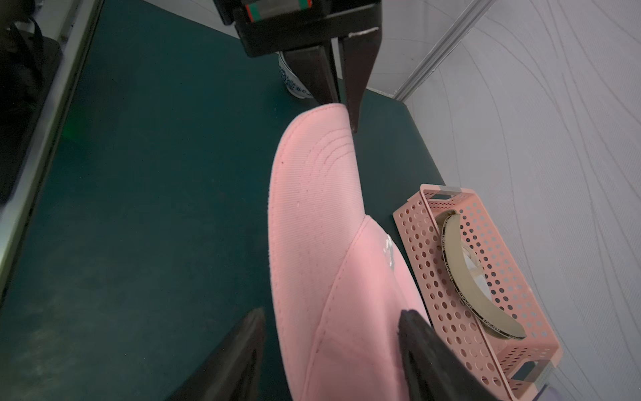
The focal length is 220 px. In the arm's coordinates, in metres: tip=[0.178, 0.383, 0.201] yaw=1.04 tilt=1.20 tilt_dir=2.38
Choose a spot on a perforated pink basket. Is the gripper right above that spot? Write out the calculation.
Perforated pink basket: at (492, 358)
Spot straight below the gripper: (230, 358)
Gap right in the image ≈ 0.327 m
Gap up in the image ≈ 0.012 m
Image right, in the arm's axes = (cos(yaw), sin(yaw)) = (cos(1.04), sin(1.04)) = (0.506, 0.862)
Image up, in the arm's axes = (-sin(yaw), cos(yaw)) = (-0.862, 0.506)
Move = gap right × image right + gap up × image up = 0.327 × (0.506, 0.862) + 0.012 × (-0.862, 0.506) = (0.155, 0.288) m
New position = tip + move = (0.178, 0.383) + (0.155, 0.288) = (0.333, 0.671) m
Length of the move = √(0.155² + 0.288²) = 0.327 m
Lined up (within 0.02 m)? 0.327 ≥ 0.02, so no
